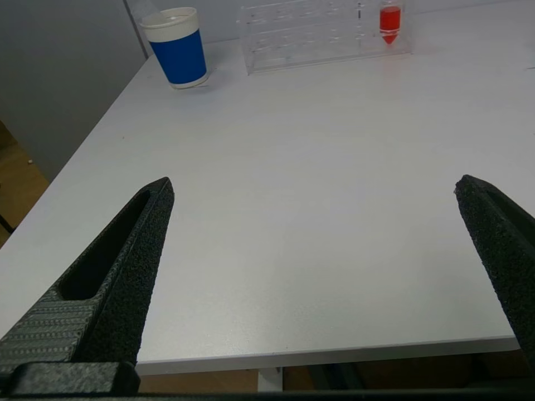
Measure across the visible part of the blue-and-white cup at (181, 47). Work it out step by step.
Real span ≈ 6.7 cm
Endpoints: (154, 52), (201, 44)
Apparent span = √((201 - 154)² + (52 - 44)²) = 48 px
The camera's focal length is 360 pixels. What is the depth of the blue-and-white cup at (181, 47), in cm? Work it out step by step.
Distance from the camera = focal length · real span / apparent span = 360 · 6.7 / 48 = 50.2 cm
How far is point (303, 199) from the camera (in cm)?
32.1
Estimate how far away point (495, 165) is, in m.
0.32
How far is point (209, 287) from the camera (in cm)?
26.6
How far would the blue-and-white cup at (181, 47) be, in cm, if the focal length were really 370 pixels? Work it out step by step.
Distance from the camera = focal length · real span / apparent span = 370 · 6.7 / 48 = 51.6 cm
